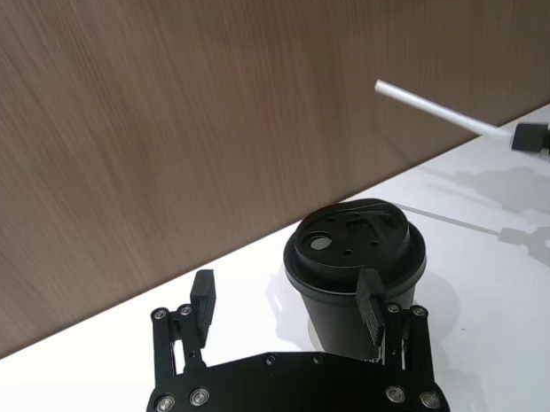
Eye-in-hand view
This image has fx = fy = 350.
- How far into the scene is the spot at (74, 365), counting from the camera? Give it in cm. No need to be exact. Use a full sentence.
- The distance between the lens and the spot at (74, 365) is 33 cm.
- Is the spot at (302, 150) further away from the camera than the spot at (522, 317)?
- Yes
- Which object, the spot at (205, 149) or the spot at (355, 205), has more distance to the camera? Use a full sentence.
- Between the spot at (205, 149) and the spot at (355, 205), the more distant from the lens is the spot at (205, 149).
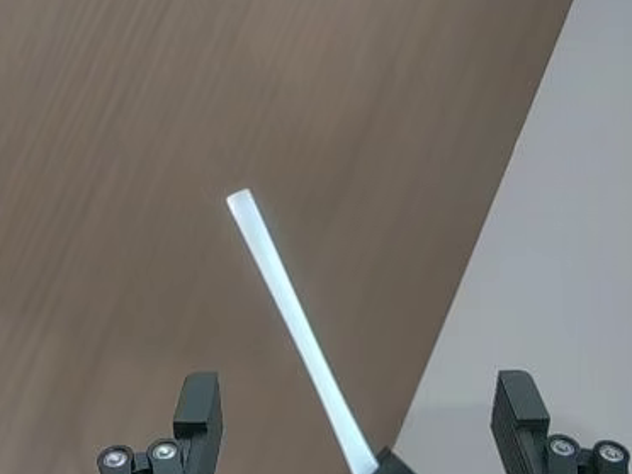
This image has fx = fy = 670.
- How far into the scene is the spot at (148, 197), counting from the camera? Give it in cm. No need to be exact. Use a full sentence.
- The distance between the lens and the spot at (148, 197) is 46 cm.
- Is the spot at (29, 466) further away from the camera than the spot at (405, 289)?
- No
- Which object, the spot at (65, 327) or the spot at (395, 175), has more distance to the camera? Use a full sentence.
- Between the spot at (65, 327) and the spot at (395, 175), the more distant from the lens is the spot at (395, 175).
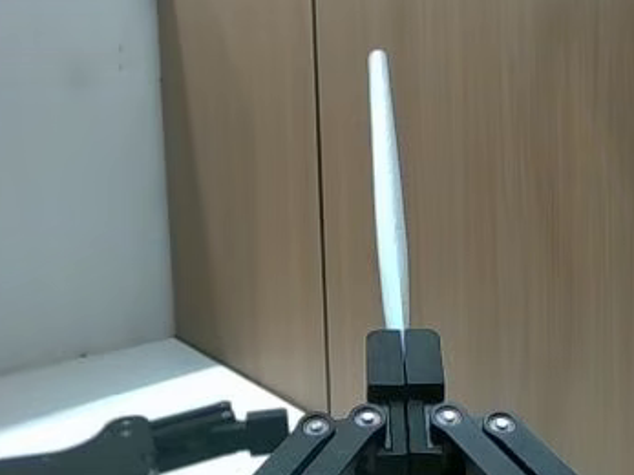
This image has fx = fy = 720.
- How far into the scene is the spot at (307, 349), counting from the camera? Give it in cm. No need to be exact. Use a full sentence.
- The distance between the lens and the spot at (307, 349) is 75 cm.
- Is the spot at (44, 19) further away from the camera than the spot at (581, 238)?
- Yes
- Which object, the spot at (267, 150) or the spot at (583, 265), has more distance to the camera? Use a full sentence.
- Between the spot at (267, 150) and the spot at (583, 265), the more distant from the lens is the spot at (267, 150).
